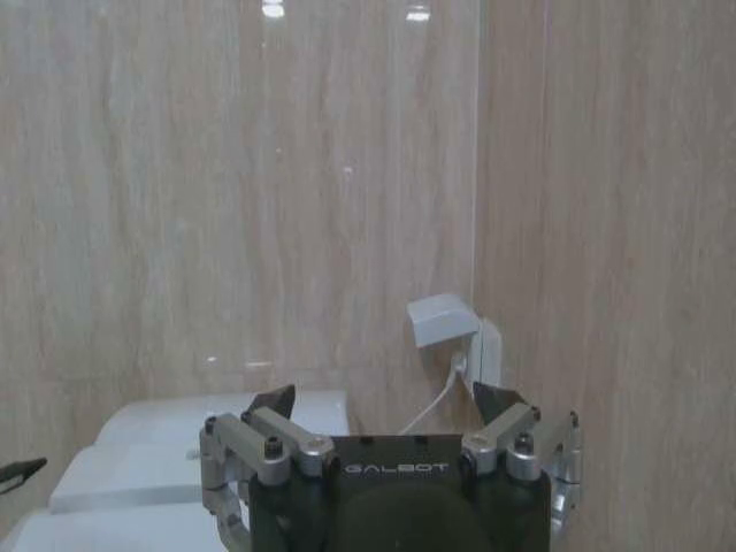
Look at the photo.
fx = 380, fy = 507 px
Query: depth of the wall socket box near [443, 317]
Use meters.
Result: Depth: 0.651 meters.
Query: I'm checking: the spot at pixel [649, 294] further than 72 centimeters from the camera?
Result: No
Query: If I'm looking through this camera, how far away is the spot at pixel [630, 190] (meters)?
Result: 0.371 meters, roughly.
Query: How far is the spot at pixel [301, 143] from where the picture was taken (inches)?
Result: The camera is 28.8 inches from the spot at pixel [301, 143].
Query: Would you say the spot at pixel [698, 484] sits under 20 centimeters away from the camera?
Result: No
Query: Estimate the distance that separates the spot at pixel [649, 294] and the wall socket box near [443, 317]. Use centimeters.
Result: Somewhere around 33.3 centimeters.
